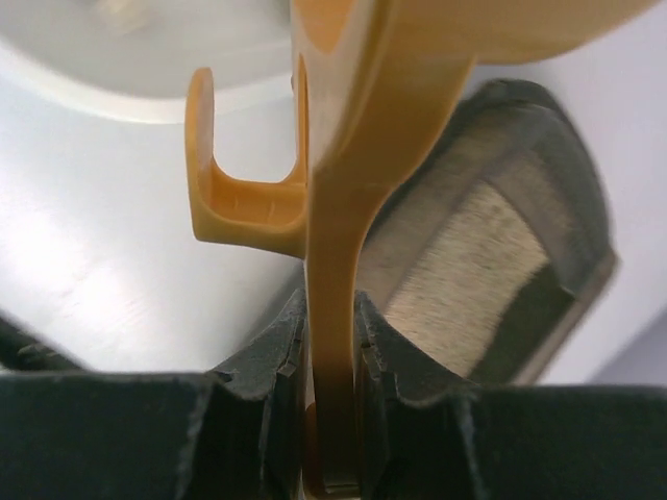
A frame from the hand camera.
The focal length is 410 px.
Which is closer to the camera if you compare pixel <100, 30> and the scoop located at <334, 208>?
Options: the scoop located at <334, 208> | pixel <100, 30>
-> the scoop located at <334, 208>
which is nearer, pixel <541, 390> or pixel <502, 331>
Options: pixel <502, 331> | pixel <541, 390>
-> pixel <541, 390>
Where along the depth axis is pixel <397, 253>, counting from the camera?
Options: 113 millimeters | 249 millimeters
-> 249 millimeters
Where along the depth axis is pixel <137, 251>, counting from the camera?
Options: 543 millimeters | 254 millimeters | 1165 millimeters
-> 254 millimeters
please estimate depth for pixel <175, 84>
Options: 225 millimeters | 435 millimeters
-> 225 millimeters
